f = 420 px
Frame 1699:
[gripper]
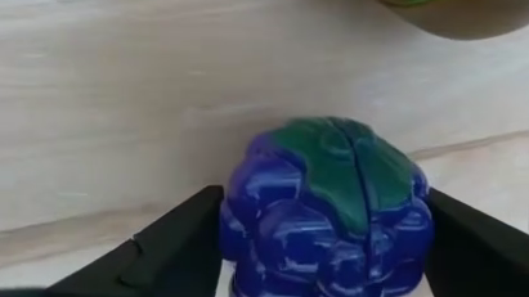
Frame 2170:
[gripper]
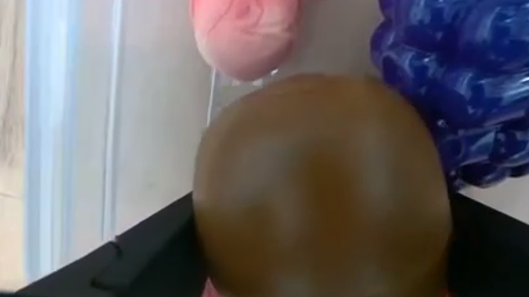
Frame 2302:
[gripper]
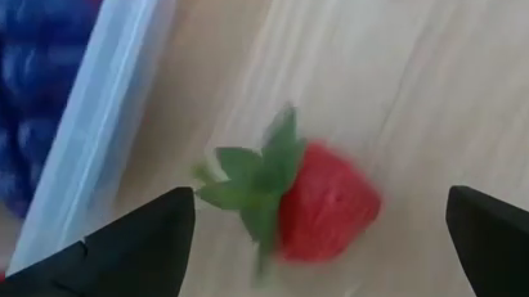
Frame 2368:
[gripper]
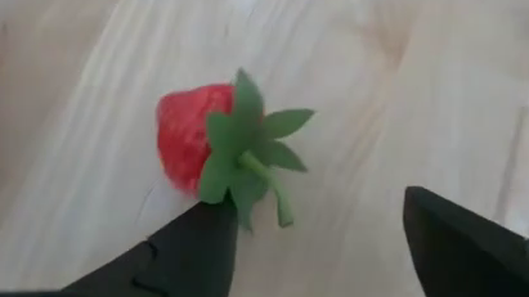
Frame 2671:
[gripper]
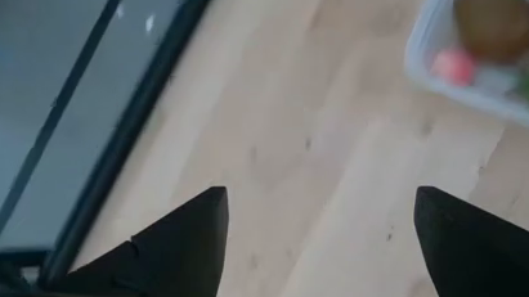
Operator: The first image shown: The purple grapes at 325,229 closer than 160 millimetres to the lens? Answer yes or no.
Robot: yes
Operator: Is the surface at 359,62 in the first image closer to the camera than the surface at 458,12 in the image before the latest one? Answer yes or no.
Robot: yes
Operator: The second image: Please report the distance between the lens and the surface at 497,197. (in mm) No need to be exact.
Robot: 123
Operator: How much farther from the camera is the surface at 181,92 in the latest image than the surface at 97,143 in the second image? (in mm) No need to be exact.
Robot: 292
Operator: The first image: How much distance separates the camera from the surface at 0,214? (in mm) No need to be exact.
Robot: 106
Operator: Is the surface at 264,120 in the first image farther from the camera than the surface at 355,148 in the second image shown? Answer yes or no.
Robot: yes
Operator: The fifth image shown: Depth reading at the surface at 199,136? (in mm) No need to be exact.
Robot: 407
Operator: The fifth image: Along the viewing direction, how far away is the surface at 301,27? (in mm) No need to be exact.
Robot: 380
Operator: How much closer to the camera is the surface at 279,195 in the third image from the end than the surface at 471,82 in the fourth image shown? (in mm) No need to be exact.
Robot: 38
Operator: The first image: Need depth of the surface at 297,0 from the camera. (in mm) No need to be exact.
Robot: 104
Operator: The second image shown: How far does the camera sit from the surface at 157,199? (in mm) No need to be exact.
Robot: 135
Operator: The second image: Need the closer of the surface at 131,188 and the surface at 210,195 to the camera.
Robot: surface at 210,195
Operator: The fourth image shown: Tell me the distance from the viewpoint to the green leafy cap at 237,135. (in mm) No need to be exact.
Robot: 110
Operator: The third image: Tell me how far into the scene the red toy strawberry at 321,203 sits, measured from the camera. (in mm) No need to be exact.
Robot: 96
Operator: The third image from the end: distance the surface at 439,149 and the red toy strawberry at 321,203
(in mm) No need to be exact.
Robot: 44
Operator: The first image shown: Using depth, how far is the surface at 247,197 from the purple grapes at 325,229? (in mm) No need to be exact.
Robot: 17
